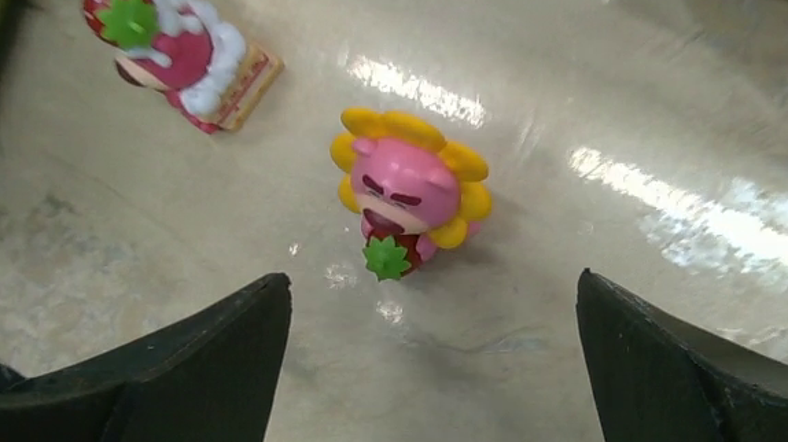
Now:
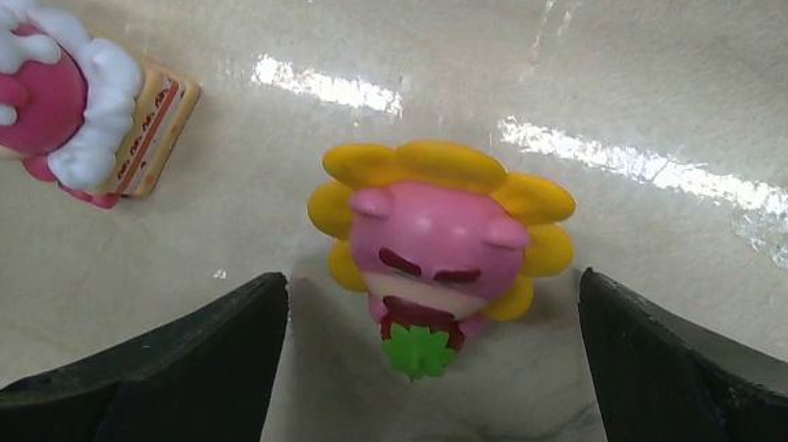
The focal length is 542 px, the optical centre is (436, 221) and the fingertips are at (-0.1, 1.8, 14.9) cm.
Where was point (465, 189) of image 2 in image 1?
[420, 146]
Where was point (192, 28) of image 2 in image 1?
[286, 23]
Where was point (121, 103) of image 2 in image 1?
[230, 65]
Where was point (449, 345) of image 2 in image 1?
[407, 258]
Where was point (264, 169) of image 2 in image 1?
[315, 126]
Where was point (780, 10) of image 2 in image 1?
[699, 69]
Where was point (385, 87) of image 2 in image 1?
[406, 82]
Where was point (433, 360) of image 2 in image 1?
[393, 265]
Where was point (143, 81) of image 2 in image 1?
[246, 53]
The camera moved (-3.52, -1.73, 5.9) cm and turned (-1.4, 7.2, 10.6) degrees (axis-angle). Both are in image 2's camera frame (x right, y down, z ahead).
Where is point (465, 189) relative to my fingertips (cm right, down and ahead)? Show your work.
In image 1: (420, 146)
Lens distortion: small
Without the rotation = (420, 146) rotated by (1.4, -7.2, -10.6) degrees = (336, 142)
Parallax in x = 336 − 465 = -129 px
Pixels from centre = 336 − 436 = -100 px
Depth = (focal length × move right − pixels from centre × move ahead) ÷ parallax = (542 × (-3.52) − (-100) × 5.9) ÷ (-129) = (-1907.84 − (-590)) ÷ (-129) = -1317.84 ÷ (-129) = 10.2 cm
Right of the camera = (x − centre x) × depth ÷ focal length = (465 − 436) × 10.2 ÷ 542 = 0.5 cm
Down from the camera = (y − centre y) × depth ÷ focal length = (189 − 221) × 10.2 ÷ 542 = -0.6 cm
Offset = (right, down, depth) − fingertips = (0.5, -0.6, 10.2) − (-0.1, 1.8, 14.9) = (0.6, -2.4, -4.7) cm
Would the fingertips close on that exact spot? no
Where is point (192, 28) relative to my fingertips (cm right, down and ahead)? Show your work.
In image 1: (286, 23)
Lens distortion: small
Without the rotation = (286, 23) rotated by (1.4, -7.2, -10.6) degrees = (170, 37)
Parallax in x = 170 − 192 = -22 px
Pixels from centre = 170 − 436 = -266 px
Depth = (focal length × move right − pixels from centre × move ahead) ÷ parallax = (542 × (-3.52) − (-266) × 5.9) ÷ (-22) = (-1907.84 − (-1569.4)) ÷ (-22) = -338.44 ÷ (-22) = 15.4 cm
Right of the camera = (x − centre x) × depth ÷ focal length = (192 − 436) × 15.4 ÷ 542 = -6.9 cm
Down from the camera = (y − centre y) × depth ÷ focal length = (28 − 221) × 15.4 ÷ 542 = -5.5 cm
Offset = (right, down, depth) − fingertips = (-6.9, -5.5, 15.4) − (-0.1, 1.8, 14.9) = (-6.8, -7.3, 0.5) cm
Would the fingertips close on that exact spot? no
